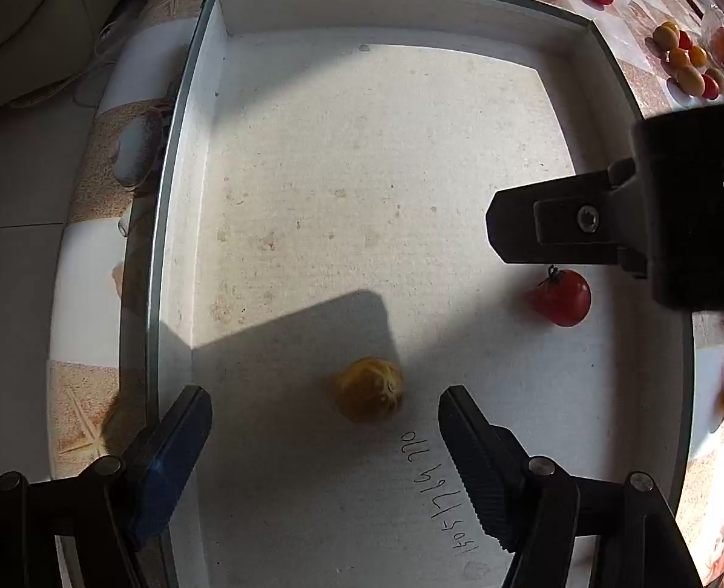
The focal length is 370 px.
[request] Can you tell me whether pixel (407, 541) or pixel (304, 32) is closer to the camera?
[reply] Pixel (407, 541).
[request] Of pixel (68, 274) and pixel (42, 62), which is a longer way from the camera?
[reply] Pixel (42, 62).
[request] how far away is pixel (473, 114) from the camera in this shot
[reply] Approx. 0.157 m.
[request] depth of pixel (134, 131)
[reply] Approx. 0.146 m.
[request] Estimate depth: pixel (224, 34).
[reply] Approx. 0.152 m.
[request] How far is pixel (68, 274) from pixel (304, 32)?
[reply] Approx. 0.171 m.
